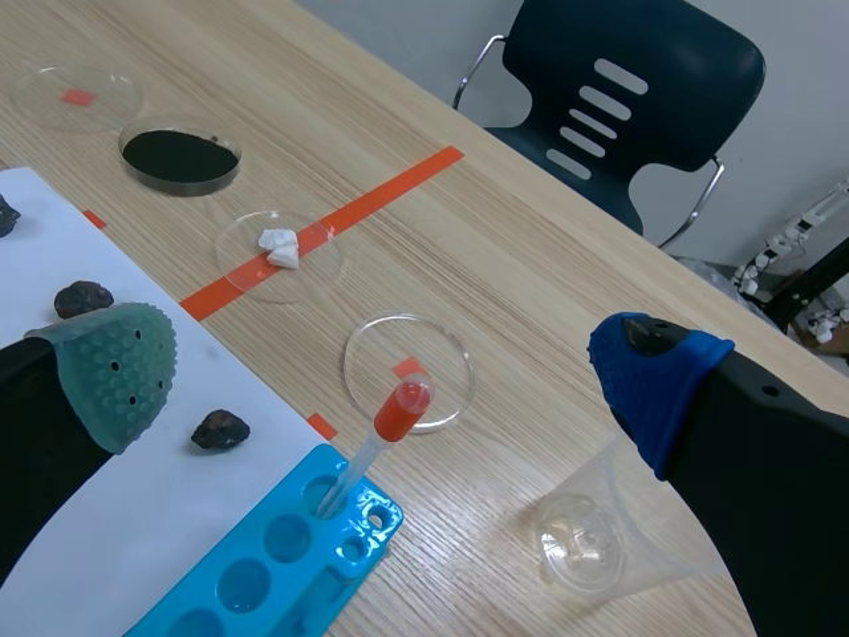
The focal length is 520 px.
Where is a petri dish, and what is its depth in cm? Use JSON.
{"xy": [390, 345], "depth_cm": 36.4}
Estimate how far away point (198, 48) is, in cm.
51.0
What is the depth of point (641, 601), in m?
0.306
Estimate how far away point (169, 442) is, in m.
0.281
